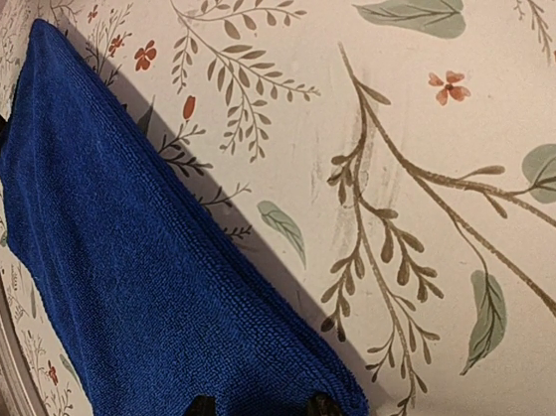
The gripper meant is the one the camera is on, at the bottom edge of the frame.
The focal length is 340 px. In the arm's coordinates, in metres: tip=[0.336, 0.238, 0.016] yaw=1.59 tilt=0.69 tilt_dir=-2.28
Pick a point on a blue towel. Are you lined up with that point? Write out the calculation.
Blue towel: pixel (166, 319)
Where the gripper would land if lowered vertically: (268, 403)
Offset right in the picture ~ -0.044 m
Offset up in the picture ~ 0.023 m
Picture right, in the arm's axes = (cos(yaw), sin(yaw)) = (cos(1.59), sin(1.59)) = (-0.019, 1.000)
Picture up, in the arm's axes = (-sin(yaw), cos(yaw)) = (-1.000, -0.019)
Move = offset right * picture right + offset up * picture up = -0.044 * (-0.019, 1.000) + 0.023 * (-1.000, -0.019) = (-0.022, -0.044) m
New position = tip + move = (0.336, 0.238) + (-0.022, -0.044) = (0.314, 0.194) m
Distance to move = sqrt((-0.022)**2 + (-0.044)**2) = 0.049 m
Lined up (within 0.02 m)? 0.049 >= 0.02, so no
